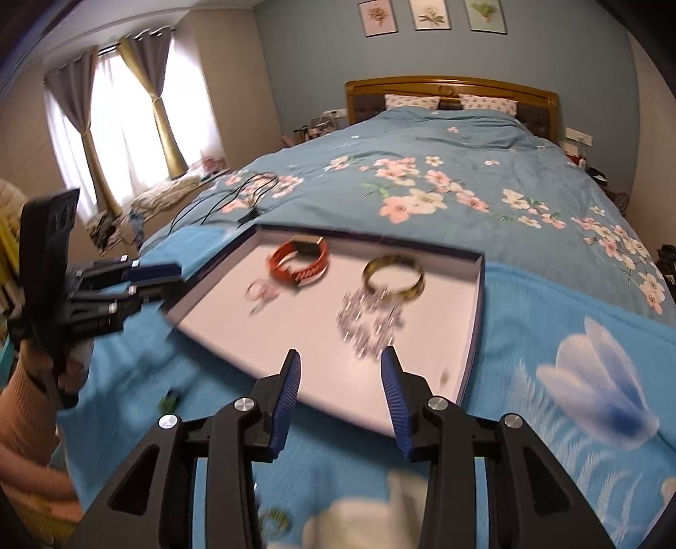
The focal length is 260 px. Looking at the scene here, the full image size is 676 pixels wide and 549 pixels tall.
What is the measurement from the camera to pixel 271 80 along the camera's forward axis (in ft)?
6.798

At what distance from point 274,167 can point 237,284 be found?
3.154ft

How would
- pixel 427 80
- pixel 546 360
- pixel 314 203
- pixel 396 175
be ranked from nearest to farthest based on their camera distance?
pixel 546 360, pixel 314 203, pixel 396 175, pixel 427 80

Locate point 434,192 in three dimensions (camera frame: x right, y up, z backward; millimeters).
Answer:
(216, 226, -528)

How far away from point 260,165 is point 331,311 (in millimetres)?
1154

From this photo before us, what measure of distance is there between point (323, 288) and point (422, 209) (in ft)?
1.049

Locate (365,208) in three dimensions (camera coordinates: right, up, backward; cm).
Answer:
(5.2, 16.8, -49.7)

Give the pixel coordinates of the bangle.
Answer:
(393, 275)

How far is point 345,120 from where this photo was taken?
2.083 m

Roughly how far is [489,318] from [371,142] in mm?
943

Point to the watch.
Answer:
[299,262]

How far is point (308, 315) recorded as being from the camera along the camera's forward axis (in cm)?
24.0

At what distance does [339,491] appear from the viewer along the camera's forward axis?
0.125 m

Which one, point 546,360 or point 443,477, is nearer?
point 443,477

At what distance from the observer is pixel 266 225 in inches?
13.49

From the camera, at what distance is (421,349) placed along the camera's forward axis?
0.193 meters

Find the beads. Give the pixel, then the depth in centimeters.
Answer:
(372, 321), 22.3 centimeters

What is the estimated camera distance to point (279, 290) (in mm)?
274

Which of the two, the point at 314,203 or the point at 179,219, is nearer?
the point at 314,203

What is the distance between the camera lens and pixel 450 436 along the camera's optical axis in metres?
0.060
